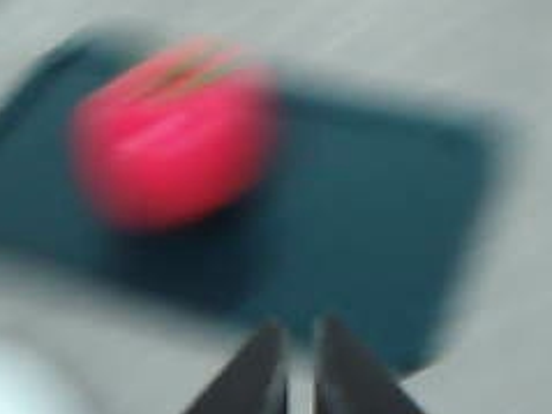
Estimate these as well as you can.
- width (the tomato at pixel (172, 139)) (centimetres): 7.7
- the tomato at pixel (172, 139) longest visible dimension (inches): 4.5
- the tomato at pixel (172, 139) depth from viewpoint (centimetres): 44.9
